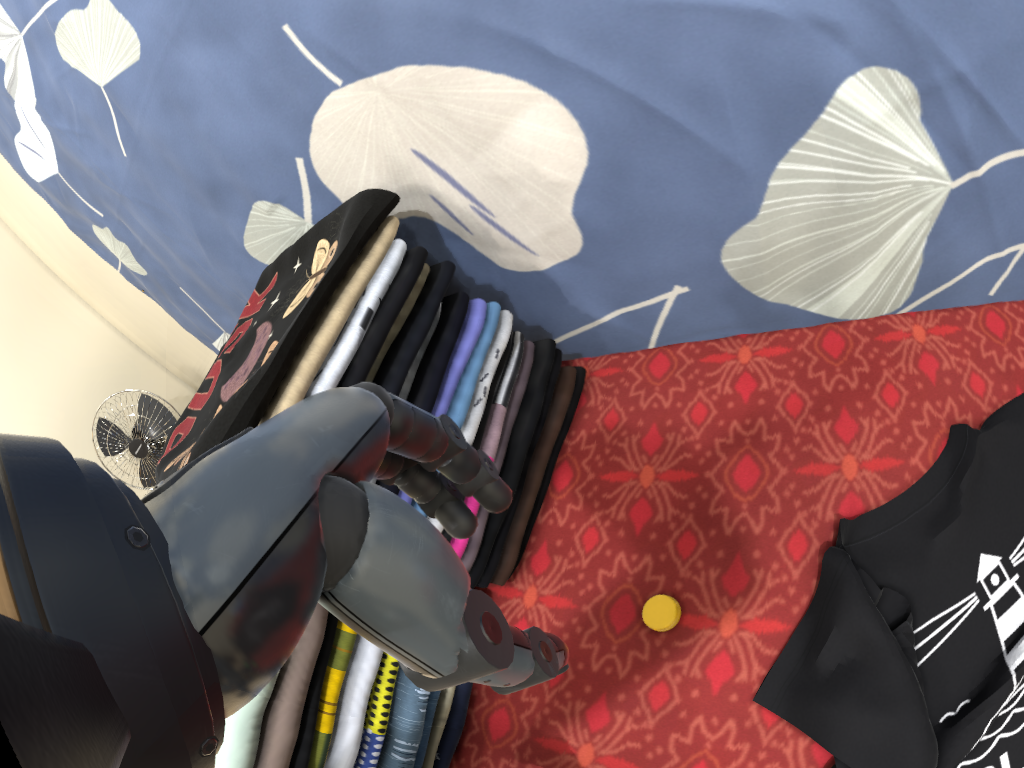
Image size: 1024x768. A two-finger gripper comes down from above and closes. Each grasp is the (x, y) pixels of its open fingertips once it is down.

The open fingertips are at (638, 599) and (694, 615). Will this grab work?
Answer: Yes

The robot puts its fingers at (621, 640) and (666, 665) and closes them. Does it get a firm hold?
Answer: No

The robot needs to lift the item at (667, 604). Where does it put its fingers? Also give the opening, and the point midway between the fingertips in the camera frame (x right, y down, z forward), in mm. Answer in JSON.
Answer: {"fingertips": [[648, 640], [677, 586]], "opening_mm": 52, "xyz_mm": [126, 192, 319]}

